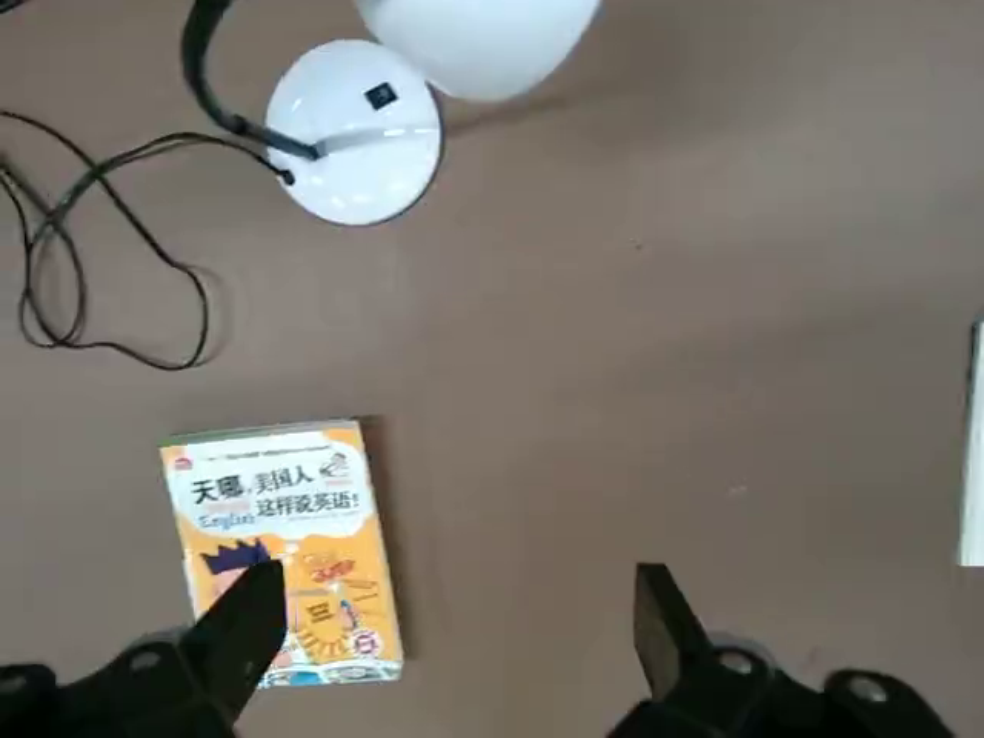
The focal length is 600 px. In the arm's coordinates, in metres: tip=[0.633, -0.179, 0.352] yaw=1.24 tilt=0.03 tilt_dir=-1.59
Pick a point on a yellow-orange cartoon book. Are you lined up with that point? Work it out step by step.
Yellow-orange cartoon book: at (282, 492)
Where the gripper would land: (504, 380)
Error right in the image ≈ -0.190 m
Error up in the image ≈ -0.094 m
Image right, in the arm's axes = (cos(yaw), sin(yaw)) = (cos(1.24), sin(1.24)) = (0.325, 0.946)
Image up, in the arm's axes = (-sin(yaw), cos(yaw)) = (-0.946, 0.325)
Move = error right · image right + error up · image up = -0.190 · (0.325, 0.946) + (-0.094) · (-0.946, 0.325) = (0.027, -0.210) m
New position = tip + move = (0.633, -0.179) + (0.027, -0.210) = (0.660, -0.389) m
Length of the move = √(0.027² + (-0.210)²) = 0.212 m
Lined up (within 0.02 m)? 0.212 ≥ 0.02, so no
